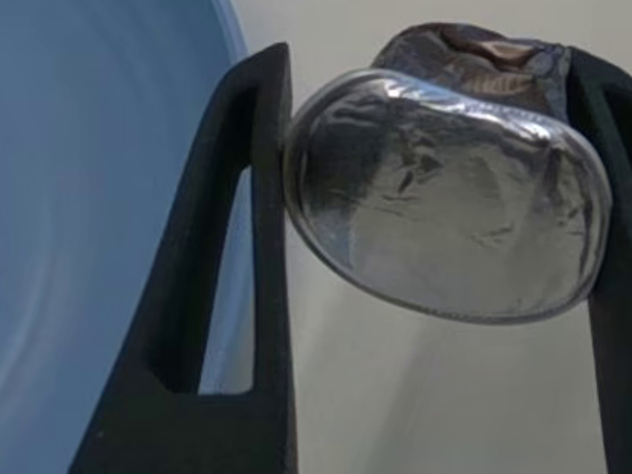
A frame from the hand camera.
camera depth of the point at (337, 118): 0.099 metres
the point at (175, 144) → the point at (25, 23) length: 0.045 metres
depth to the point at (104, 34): 0.194 metres
